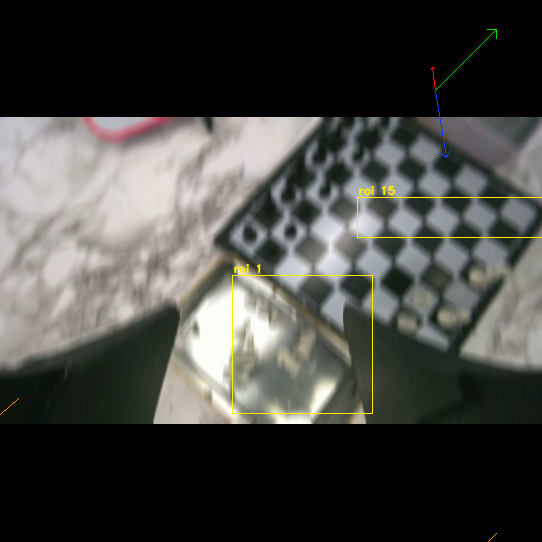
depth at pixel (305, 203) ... 32.0 centimetres
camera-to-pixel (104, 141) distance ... 35.8 centimetres
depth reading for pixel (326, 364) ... 29.6 centimetres
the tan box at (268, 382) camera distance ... 29.3 centimetres
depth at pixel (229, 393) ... 29.0 centimetres
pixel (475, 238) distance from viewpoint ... 31.2 centimetres
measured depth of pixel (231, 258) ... 27.7 centimetres
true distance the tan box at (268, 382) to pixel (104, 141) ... 36.5 centimetres
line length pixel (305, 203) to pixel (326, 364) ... 18.2 centimetres
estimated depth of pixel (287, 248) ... 31.0 centimetres
